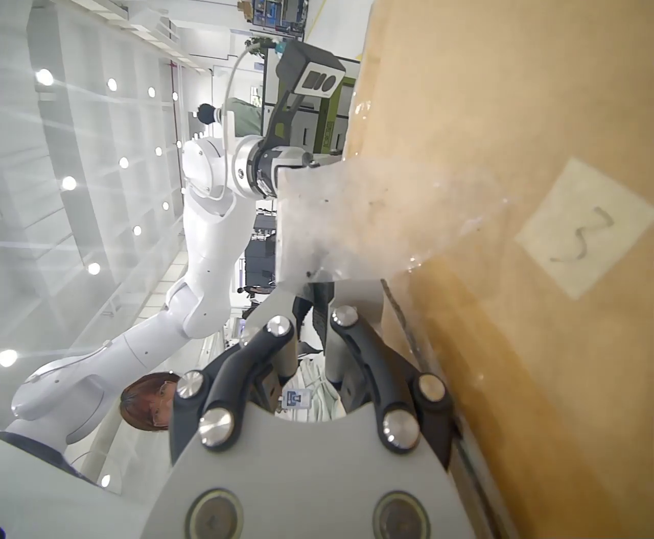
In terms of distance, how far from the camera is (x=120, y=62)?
419.9cm

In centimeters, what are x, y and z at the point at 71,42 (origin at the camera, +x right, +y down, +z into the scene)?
(-368.6, -331.7, 317.8)

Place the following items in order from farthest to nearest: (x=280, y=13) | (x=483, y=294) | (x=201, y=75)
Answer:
(x=201, y=75), (x=280, y=13), (x=483, y=294)

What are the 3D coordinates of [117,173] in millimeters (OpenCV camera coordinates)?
(-3902, -1735, 4639)

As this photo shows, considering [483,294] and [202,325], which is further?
[202,325]

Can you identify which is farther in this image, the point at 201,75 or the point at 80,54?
the point at 201,75

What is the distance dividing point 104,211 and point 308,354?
5377mm

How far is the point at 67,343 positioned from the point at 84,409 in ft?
17.56

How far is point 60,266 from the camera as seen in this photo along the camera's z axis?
12.164ft

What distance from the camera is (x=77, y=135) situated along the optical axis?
3684 millimetres

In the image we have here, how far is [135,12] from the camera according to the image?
143.56 inches

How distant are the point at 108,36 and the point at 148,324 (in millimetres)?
6225

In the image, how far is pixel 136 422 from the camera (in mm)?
851

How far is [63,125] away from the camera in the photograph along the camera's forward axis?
3.41 meters

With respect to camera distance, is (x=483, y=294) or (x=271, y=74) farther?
(x=271, y=74)

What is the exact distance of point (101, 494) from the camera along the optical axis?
0.974 ft

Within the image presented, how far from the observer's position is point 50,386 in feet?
1.18

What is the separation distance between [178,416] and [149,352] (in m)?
0.49

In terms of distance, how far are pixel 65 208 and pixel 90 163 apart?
918mm

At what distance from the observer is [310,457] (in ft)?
0.17

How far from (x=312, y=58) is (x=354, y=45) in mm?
2830

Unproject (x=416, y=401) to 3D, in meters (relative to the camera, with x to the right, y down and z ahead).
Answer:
(0.028, 0.039, 0.066)

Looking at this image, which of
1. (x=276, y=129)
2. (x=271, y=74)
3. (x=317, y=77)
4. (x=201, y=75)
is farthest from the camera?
(x=201, y=75)
